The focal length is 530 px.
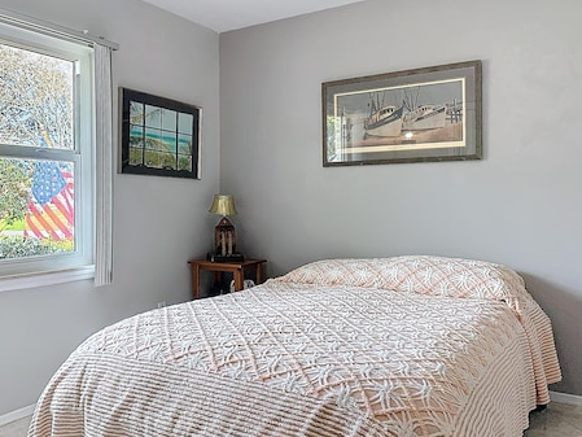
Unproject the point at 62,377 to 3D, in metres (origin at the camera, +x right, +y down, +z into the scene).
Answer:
(-0.86, 0.60, 1.98)

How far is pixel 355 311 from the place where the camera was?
2.47m

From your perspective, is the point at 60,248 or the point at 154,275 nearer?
the point at 60,248

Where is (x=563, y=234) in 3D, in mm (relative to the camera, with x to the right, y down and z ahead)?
(1473, 79, 3060)

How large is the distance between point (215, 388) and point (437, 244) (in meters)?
2.07

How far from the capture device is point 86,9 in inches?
116

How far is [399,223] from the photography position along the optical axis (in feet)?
11.5

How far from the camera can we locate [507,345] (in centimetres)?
233

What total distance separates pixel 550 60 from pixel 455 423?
7.46 feet

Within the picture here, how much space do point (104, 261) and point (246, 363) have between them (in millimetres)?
1607

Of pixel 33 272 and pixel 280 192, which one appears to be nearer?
pixel 33 272

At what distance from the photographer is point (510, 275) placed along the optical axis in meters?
2.94

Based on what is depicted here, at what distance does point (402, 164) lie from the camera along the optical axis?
11.3 ft

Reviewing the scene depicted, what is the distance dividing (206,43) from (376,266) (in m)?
2.11

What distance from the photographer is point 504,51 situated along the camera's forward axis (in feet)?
10.3

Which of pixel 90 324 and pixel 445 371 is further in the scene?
pixel 90 324

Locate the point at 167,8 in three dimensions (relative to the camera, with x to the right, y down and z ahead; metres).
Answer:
(-0.84, -1.43, 3.50)

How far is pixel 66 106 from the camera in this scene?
296 cm

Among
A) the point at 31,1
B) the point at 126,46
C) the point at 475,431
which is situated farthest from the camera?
the point at 126,46

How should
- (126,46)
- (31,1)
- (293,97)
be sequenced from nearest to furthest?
1. (31,1)
2. (126,46)
3. (293,97)

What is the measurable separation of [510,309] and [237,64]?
255cm

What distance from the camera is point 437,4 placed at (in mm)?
3305

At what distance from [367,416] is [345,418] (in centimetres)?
6
